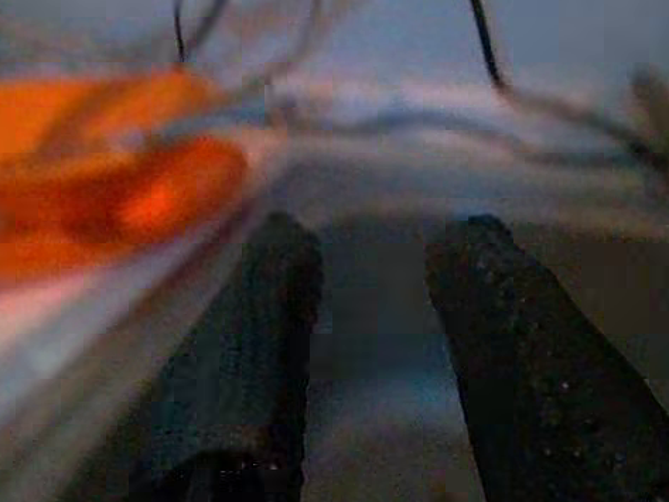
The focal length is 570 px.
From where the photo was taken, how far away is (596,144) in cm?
38.2

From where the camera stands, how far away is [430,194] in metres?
0.364

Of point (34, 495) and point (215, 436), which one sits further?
point (34, 495)

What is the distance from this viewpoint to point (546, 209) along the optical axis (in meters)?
0.344

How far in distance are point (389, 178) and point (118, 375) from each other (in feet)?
0.722

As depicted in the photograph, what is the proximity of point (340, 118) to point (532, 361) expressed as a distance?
39.6cm

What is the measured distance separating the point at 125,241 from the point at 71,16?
0.296 m

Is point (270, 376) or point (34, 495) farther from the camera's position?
point (34, 495)

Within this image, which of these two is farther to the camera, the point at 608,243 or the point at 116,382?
the point at 608,243

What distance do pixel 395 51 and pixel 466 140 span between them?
0.085 m

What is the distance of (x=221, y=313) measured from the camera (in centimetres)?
7.2

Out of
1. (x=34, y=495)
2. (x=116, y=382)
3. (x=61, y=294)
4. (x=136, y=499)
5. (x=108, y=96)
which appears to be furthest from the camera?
(x=108, y=96)

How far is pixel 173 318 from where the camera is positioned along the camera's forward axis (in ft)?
0.852

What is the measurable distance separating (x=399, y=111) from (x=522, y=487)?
386 millimetres

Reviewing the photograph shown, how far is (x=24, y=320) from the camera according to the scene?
25.7 centimetres

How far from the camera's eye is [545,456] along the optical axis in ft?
0.211

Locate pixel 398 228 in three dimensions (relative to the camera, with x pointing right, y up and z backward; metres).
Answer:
(0.039, 0.015, -0.359)

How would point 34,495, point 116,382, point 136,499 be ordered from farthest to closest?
point 116,382
point 34,495
point 136,499

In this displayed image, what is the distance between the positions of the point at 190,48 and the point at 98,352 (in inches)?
11.48

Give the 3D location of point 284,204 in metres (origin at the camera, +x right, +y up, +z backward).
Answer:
(-0.032, 0.030, -0.355)

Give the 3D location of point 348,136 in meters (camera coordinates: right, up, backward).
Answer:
(0.010, 0.090, -0.442)

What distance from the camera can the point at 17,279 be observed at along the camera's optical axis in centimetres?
28.2

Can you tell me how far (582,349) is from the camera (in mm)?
69
